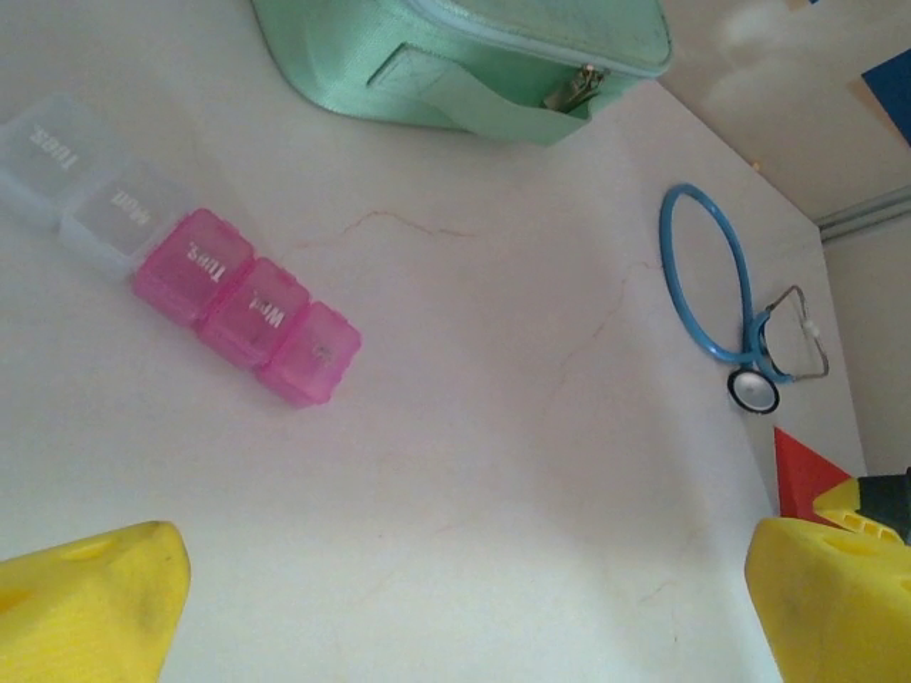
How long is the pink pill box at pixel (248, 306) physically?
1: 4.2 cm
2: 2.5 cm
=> 1
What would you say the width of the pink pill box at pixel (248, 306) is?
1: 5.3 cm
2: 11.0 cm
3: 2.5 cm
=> 3
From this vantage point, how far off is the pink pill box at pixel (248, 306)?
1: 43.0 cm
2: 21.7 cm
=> 2
